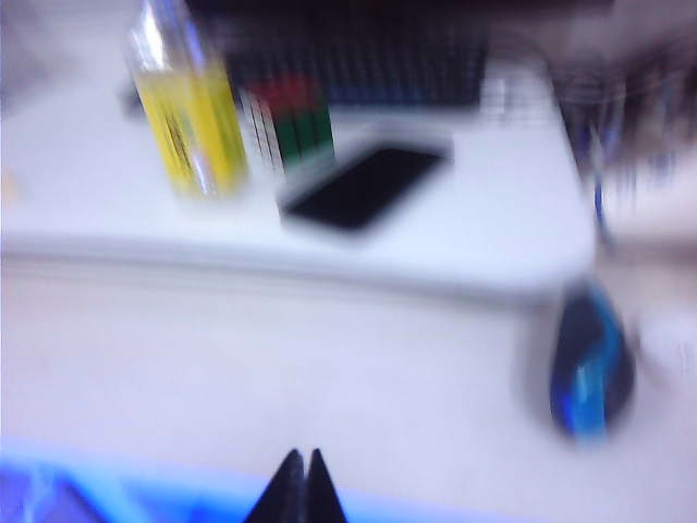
How far from the camera would you say point (64, 46) is? Roughly is fine. Write numbers in words.
Eighty centimetres.

Compute the depth of point (442, 41) in camera coordinates. Roughly is fine. Write numbers in words.
Fifty-six centimetres.

Point to a blue mouse. If something is missing from the image, reply None.
(590, 365)

